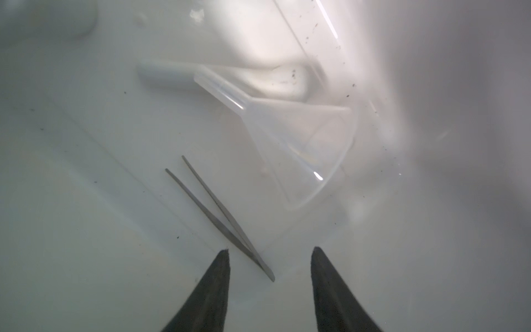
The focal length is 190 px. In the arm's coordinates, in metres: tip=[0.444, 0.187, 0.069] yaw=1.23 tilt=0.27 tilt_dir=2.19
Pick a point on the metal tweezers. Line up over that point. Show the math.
Metal tweezers: pixel (247, 249)
Spot straight below the gripper: (254, 205)
Error right in the picture ≈ -0.006 m
Error up in the picture ≈ -0.038 m
Picture right, in the arm's axes = (cos(yaw), sin(yaw)) = (cos(1.23), sin(1.23)) = (0.334, 0.942)
Picture up, in the arm's axes = (-sin(yaw), cos(yaw)) = (-0.942, 0.334)
Move = error right * picture right + error up * picture up = -0.006 * (0.334, 0.942) + (-0.038) * (-0.942, 0.334) = (0.034, -0.018) m
New position = tip + move = (0.444, 0.187) + (0.034, -0.018) = (0.478, 0.169) m
Length of the move = sqrt(0.034^2 + (-0.018)^2) = 0.038 m
Lined up already (within 0.02 m)? 0.038 >= 0.02, so no
